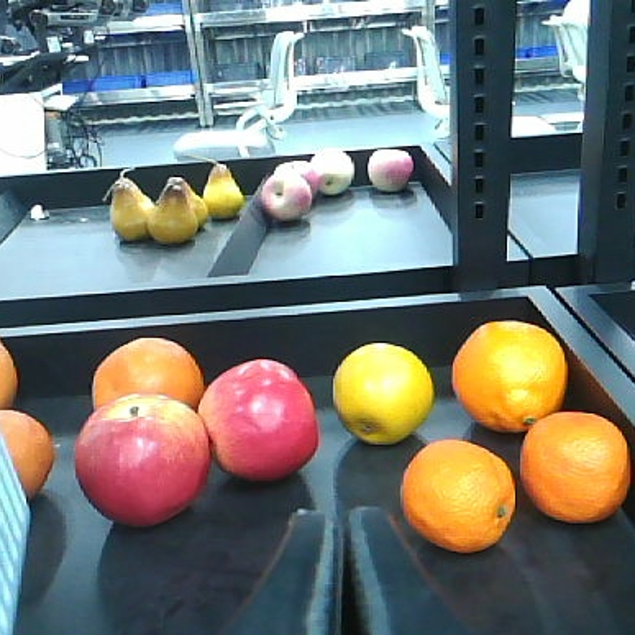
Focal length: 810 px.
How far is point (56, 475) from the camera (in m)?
0.682
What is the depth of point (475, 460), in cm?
53.6
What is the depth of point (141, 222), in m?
1.304
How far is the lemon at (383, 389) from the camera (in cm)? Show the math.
Physical size ~ 8.4 cm
Endpoints: (383, 343), (383, 443)
Apparent size = 443 - 343 = 100 px
Depth = focal length * physical size / apparent size = 810 * 8.4 / 100 = 68.0 cm
